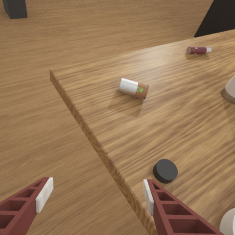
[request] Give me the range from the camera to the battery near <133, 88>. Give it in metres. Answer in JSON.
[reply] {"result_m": 0.335}
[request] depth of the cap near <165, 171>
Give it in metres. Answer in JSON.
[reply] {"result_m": 0.257}
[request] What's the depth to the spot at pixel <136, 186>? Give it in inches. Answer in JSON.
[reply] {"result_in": 9.8}
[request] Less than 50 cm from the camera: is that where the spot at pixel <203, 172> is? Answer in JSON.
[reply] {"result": true}
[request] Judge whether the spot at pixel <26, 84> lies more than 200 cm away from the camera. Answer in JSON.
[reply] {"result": false}
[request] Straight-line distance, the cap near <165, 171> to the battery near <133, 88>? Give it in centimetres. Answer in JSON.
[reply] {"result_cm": 14.8}
